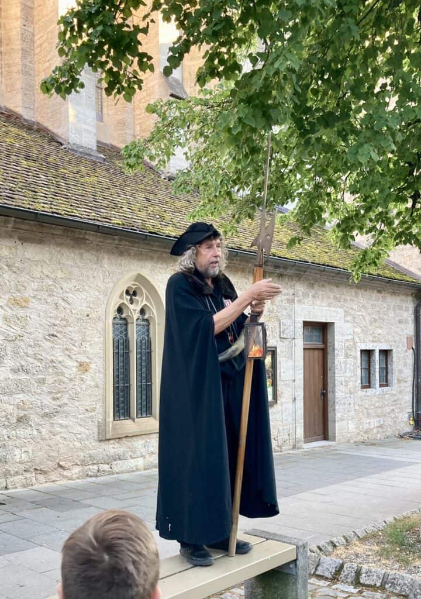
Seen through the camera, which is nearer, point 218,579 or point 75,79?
point 218,579

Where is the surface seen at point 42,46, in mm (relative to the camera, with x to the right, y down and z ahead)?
(-3138, -4737, 12375)

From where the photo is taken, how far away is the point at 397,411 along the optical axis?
1573cm

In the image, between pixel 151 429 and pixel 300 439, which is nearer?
pixel 151 429

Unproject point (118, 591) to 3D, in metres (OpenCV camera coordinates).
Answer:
(-0.20, 0.63, 1.44)

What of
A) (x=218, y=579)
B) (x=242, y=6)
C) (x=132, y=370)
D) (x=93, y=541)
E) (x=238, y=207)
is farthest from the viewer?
(x=132, y=370)

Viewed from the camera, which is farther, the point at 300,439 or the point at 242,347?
the point at 300,439

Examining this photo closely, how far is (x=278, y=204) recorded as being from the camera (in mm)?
7078

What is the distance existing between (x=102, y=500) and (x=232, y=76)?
480 centimetres

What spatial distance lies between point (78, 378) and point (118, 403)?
978mm

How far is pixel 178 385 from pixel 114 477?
6.06 meters

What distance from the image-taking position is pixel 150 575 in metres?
1.51

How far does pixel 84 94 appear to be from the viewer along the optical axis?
1244 centimetres

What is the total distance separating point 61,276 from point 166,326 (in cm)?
547

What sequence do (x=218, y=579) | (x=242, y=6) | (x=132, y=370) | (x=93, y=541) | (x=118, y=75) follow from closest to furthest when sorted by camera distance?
(x=93, y=541) < (x=218, y=579) < (x=242, y=6) < (x=118, y=75) < (x=132, y=370)

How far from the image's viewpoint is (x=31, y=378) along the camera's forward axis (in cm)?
813

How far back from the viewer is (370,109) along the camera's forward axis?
5070mm

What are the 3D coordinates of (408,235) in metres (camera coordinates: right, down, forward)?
(2.14, -0.69, 7.14)

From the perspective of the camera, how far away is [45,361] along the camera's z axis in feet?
27.3

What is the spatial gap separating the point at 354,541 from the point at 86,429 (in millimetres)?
4231

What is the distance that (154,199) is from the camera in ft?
37.7

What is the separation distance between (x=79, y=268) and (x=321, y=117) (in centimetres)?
457

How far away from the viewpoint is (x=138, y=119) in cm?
1453
